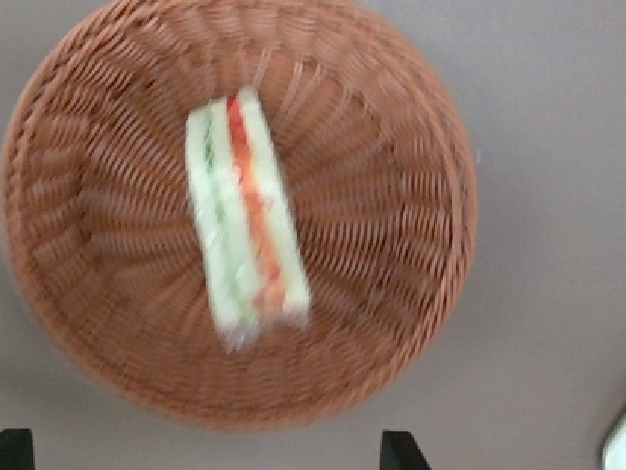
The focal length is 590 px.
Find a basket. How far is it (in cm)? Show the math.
Pixel: (367, 132)
Edges: (0, 200), (475, 200)
Size in pixels = 475 − 0 = 475 px
Actual size ≈ 28.6 cm
Distance from the camera = focal length × actual size ÷ size in pixels = 590 × 28.6 ÷ 475 = 35.5 cm
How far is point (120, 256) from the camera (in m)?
0.42
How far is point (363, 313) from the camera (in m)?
0.41
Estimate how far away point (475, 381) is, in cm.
44.5
